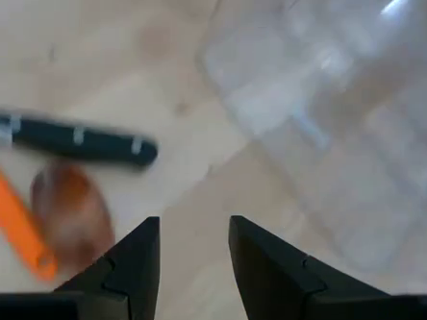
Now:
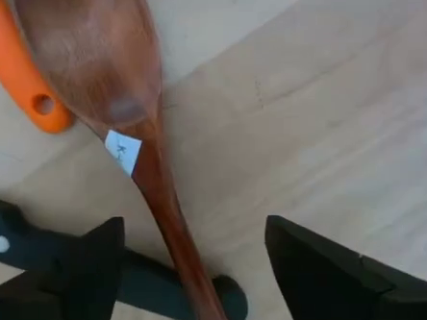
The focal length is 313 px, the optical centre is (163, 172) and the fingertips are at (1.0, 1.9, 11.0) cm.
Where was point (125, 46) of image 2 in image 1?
[95, 228]
